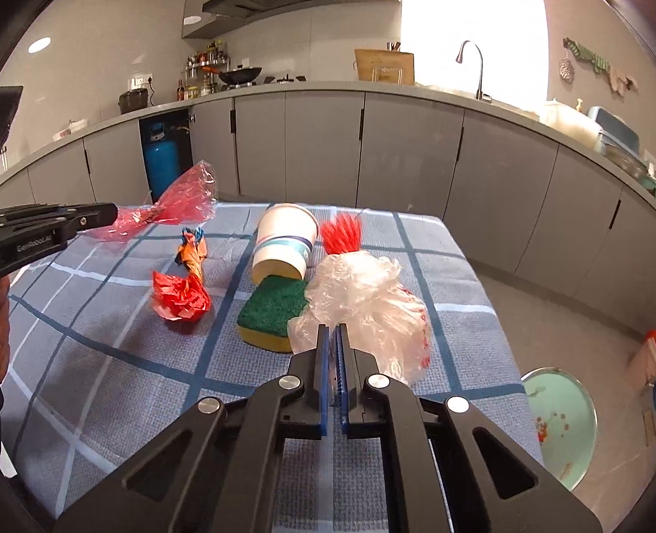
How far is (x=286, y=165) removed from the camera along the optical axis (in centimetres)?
131.8

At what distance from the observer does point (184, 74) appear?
1.530 metres

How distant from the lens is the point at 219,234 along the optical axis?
346mm

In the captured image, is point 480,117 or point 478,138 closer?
point 480,117

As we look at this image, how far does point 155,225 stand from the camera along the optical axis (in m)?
0.379

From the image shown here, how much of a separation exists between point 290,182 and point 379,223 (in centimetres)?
109.0

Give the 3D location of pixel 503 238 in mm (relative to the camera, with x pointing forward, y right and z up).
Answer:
(949, 784, 128)

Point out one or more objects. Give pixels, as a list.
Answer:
- floor (577, 320)

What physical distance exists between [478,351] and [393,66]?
1538 mm

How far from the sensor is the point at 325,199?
132.1cm

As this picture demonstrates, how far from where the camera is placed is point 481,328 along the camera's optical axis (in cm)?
22.8

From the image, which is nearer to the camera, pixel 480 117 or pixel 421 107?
pixel 480 117

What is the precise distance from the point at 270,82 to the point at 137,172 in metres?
1.010

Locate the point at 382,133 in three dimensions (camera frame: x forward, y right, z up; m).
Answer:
(0.994, 0.237, 0.576)

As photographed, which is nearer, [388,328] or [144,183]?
[388,328]

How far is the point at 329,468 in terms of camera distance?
0.423 ft

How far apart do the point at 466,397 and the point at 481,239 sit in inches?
41.36

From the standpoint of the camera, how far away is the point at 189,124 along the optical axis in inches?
57.71
